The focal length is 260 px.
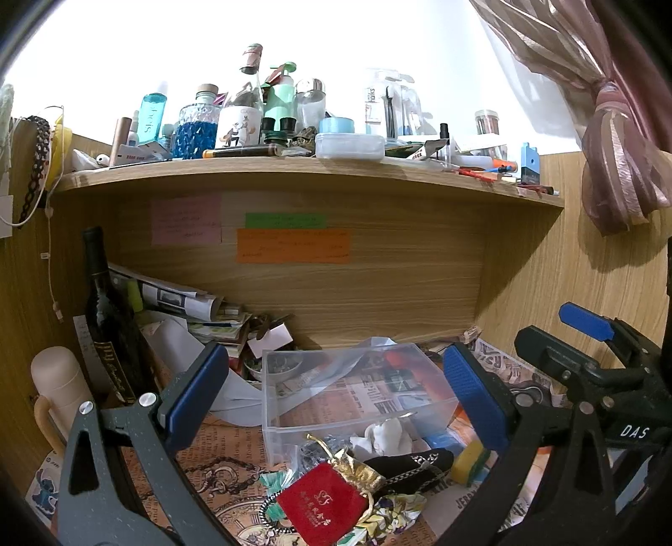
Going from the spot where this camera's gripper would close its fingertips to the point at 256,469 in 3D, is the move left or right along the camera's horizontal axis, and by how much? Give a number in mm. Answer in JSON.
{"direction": "left", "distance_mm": 94}

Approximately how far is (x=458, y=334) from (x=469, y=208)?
0.297m

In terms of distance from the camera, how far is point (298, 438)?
0.752ft

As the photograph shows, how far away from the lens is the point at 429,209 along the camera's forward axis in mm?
481

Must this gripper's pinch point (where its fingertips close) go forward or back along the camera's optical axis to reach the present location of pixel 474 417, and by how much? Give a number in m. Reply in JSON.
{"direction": "back", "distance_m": 0.057}

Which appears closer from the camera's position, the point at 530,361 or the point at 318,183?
the point at 530,361

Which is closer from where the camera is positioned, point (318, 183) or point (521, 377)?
point (318, 183)

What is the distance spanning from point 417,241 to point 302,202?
23.7cm

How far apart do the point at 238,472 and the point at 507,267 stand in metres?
0.579

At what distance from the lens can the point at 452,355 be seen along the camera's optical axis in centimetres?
9.9

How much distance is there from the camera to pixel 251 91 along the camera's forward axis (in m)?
0.233

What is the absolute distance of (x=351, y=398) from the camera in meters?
0.382

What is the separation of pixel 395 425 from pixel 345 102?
1.709ft

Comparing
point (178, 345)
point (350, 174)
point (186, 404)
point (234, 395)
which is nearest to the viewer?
point (186, 404)

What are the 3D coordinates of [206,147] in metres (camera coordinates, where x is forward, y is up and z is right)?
(0.240, 0.140, -0.146)

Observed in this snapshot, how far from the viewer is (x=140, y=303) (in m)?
0.285

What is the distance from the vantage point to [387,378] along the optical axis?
43.5 cm

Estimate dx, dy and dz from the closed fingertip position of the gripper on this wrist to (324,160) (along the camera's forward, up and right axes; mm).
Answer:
(93, 138, -10)

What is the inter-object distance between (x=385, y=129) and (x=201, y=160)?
0.311m

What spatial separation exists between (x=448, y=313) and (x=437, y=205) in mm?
247

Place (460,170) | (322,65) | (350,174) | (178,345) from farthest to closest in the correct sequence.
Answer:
(322,65)
(178,345)
(460,170)
(350,174)

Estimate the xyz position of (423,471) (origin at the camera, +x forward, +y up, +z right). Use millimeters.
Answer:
(167, -178, 78)

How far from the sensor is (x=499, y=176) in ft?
0.861

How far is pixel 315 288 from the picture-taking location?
0.479 m

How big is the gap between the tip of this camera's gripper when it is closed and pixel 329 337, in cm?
38.9

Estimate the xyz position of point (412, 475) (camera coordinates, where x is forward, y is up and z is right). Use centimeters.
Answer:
(16.5, -17.9, 6.8)

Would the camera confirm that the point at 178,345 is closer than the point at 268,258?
Yes
